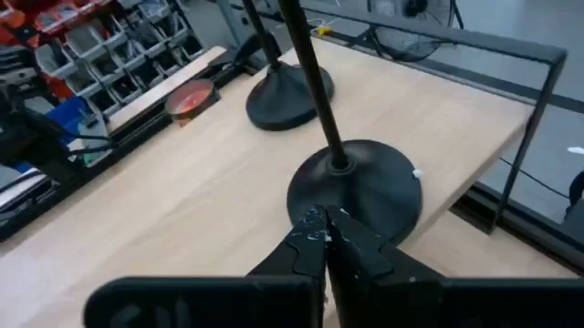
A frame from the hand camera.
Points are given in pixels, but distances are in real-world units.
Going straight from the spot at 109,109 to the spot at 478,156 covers 228.8 cm.
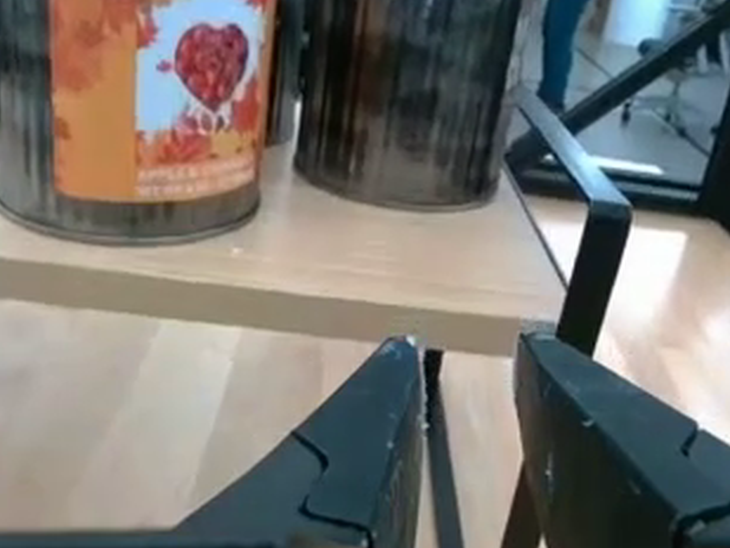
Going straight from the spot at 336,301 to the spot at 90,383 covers 24.0 cm.
